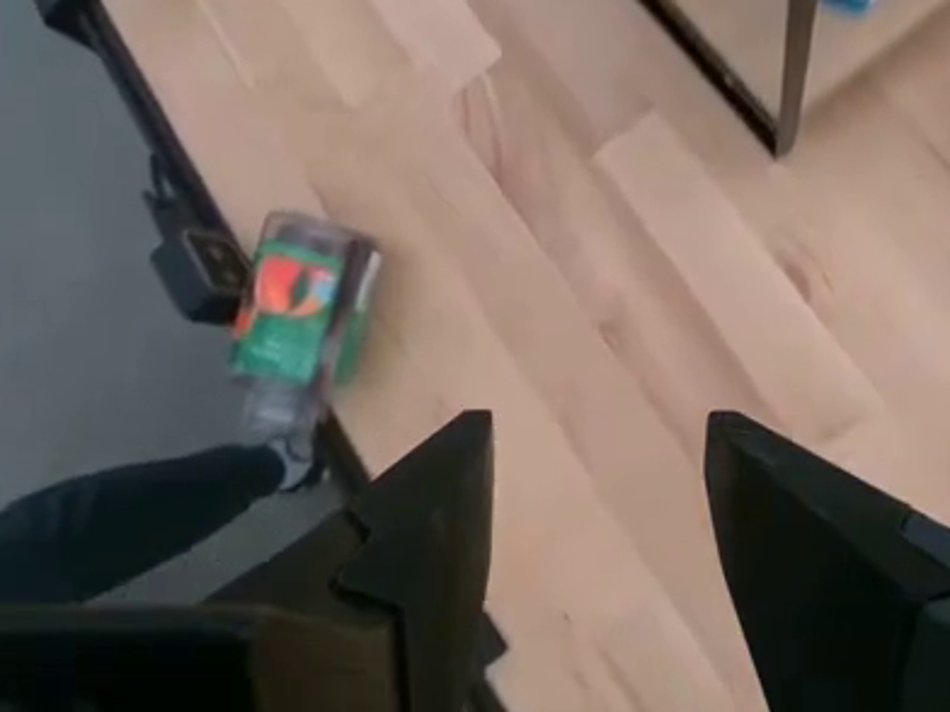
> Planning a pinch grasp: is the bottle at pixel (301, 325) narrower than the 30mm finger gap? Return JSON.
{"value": false}
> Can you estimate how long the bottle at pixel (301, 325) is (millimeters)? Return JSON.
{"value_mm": 116}
